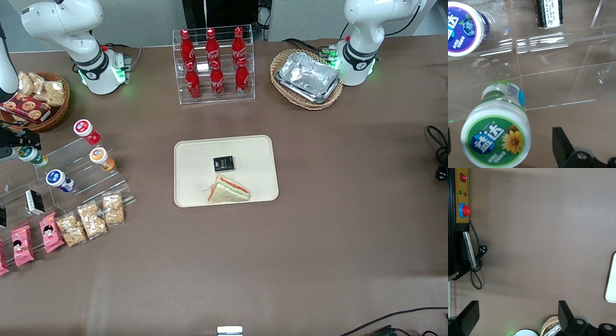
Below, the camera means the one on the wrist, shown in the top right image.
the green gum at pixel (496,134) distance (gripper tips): 2 centimeters
